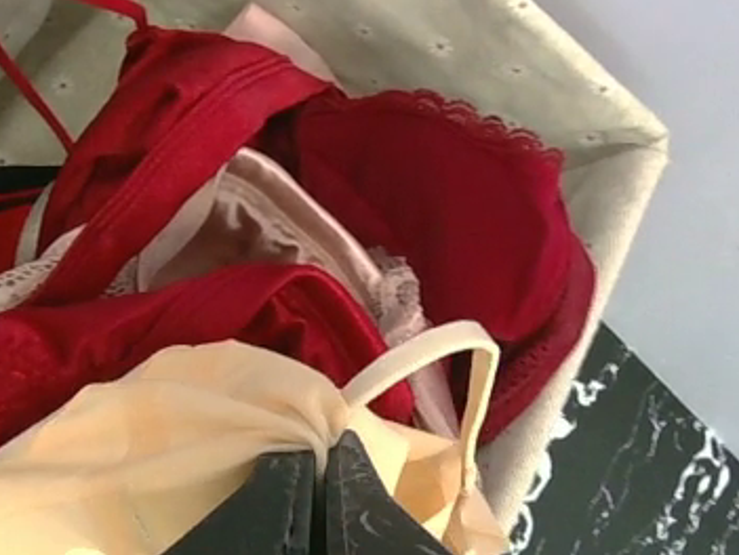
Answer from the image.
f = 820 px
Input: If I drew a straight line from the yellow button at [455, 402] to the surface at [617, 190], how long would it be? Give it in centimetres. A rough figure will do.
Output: Not in this picture
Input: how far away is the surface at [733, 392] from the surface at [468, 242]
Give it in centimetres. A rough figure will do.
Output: ~34 cm
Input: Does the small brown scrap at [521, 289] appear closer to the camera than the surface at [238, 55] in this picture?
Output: Not in the image
